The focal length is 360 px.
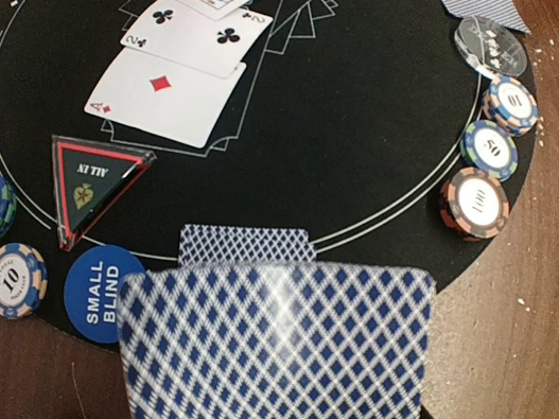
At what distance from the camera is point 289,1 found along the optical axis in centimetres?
22.3

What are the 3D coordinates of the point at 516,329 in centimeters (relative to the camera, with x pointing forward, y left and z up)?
(16.4, -13.4, -6.8)

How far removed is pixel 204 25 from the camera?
0.688 ft

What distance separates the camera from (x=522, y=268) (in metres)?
0.175

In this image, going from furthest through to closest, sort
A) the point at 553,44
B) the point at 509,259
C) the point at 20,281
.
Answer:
the point at 553,44 > the point at 509,259 > the point at 20,281

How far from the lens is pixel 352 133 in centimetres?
19.2

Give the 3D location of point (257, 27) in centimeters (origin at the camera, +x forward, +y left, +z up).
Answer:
(21.2, 1.6, 11.9)

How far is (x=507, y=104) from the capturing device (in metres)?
0.190

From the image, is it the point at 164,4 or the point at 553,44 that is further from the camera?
the point at 553,44

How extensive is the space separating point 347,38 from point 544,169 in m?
0.161

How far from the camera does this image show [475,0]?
0.786 feet

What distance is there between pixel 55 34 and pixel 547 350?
1.307 ft

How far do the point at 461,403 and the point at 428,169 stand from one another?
131 millimetres

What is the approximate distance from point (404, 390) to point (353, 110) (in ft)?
0.542

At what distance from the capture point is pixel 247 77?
0.201 meters

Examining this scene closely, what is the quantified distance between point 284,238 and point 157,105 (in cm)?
10.6

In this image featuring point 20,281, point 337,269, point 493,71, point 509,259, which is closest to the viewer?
point 337,269

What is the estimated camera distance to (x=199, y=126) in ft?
0.621

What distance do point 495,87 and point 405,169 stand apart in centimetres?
9.1

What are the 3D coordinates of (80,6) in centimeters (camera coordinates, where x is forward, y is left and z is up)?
(22.2, 15.9, 15.9)

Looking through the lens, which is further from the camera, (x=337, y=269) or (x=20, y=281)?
(x=20, y=281)

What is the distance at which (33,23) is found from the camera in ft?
0.716
